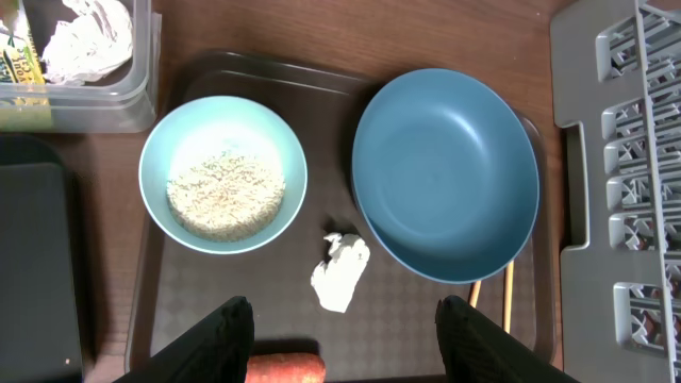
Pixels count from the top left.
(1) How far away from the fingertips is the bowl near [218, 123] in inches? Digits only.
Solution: 9.2
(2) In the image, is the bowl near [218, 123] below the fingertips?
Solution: no
